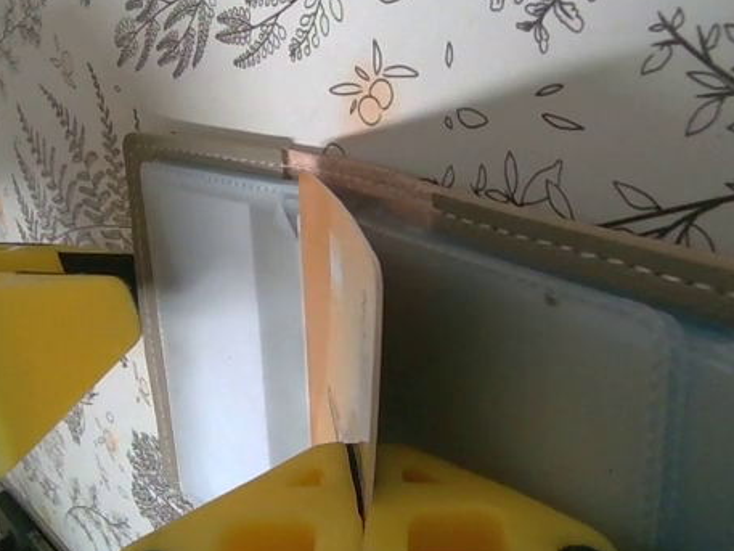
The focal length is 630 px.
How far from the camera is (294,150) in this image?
0.393 feet

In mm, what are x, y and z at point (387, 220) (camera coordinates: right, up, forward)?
(3, 9, 101)

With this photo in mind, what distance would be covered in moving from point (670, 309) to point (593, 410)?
1.6 cm

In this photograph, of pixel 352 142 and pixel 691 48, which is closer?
pixel 691 48

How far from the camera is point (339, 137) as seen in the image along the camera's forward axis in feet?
0.361

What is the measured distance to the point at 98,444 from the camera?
0.854ft

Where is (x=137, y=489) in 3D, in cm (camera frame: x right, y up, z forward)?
(-8.7, -8.0, 23.9)

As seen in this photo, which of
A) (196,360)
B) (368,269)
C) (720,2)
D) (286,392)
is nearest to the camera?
(720,2)

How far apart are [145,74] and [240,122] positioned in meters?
0.041

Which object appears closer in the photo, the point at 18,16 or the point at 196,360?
the point at 196,360

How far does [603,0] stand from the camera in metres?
0.072

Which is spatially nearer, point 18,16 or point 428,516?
point 428,516

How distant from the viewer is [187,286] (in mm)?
154

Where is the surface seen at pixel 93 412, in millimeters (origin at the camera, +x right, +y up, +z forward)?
(-111, -55, 254)

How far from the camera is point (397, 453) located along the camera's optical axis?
87 millimetres

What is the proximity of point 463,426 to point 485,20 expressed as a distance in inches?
2.31

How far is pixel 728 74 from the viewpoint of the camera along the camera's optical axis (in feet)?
0.216

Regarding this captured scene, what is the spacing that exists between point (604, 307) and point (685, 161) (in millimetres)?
19

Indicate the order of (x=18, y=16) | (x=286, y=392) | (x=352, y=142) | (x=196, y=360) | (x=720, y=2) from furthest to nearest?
(x=18, y=16) > (x=196, y=360) > (x=286, y=392) > (x=352, y=142) > (x=720, y=2)

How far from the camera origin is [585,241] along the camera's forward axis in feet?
0.264

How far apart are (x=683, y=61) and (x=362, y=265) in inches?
1.84

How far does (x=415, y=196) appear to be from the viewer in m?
0.099

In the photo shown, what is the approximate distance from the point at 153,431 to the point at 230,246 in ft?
0.338
